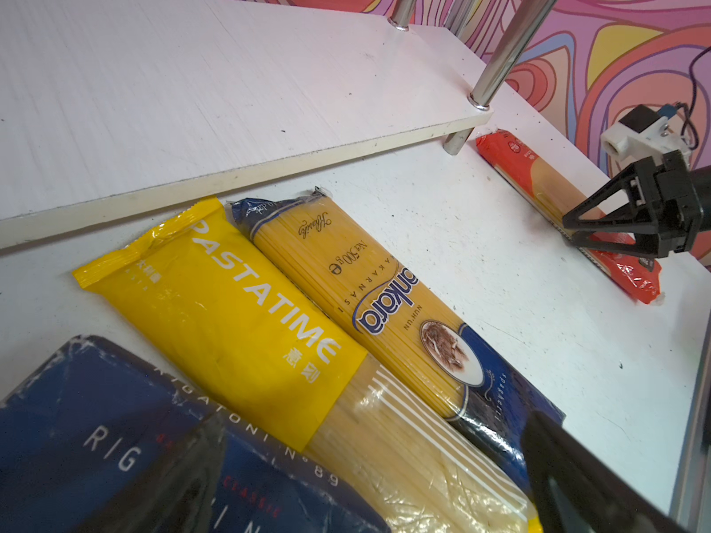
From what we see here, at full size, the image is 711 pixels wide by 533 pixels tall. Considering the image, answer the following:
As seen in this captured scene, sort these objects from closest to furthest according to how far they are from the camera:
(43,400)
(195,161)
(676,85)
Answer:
(43,400) < (195,161) < (676,85)

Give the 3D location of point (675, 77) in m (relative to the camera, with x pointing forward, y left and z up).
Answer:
(0.460, -0.535, 0.296)

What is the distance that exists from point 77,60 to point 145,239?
11.0 centimetres

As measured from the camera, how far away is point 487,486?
0.545 ft

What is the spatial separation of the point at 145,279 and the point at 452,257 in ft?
0.822

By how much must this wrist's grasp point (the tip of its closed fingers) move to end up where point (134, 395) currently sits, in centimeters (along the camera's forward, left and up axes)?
(1.9, 8.5, 0.5)

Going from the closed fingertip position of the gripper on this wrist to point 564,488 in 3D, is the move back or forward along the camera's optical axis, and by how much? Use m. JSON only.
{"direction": "back", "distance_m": 0.026}

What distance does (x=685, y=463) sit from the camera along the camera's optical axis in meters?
0.259

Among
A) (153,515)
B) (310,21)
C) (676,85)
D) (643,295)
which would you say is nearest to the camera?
(153,515)

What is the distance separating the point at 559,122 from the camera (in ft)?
2.013

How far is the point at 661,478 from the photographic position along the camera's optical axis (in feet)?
0.799

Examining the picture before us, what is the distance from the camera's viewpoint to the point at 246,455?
0.116 meters

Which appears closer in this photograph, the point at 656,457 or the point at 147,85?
the point at 147,85

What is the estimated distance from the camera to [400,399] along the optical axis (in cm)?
18.2

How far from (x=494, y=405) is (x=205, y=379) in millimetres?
181

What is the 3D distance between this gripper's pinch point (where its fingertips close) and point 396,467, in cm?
8.7

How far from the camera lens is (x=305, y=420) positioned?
0.161m

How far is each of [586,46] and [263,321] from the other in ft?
2.442

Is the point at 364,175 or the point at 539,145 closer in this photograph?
the point at 364,175

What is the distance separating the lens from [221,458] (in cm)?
9.9

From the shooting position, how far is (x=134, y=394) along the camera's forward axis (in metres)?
0.114

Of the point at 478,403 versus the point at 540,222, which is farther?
the point at 540,222

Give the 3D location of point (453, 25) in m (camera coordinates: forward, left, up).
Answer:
(0.701, -0.239, 0.548)

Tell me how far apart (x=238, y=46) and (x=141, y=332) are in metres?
0.222

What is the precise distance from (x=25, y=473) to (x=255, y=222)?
0.500ft

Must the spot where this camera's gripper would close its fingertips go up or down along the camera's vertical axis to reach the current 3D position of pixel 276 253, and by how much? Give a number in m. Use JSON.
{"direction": "up", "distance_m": 0.058}

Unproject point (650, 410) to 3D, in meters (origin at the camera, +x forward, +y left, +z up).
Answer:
(0.278, -0.291, -0.133)
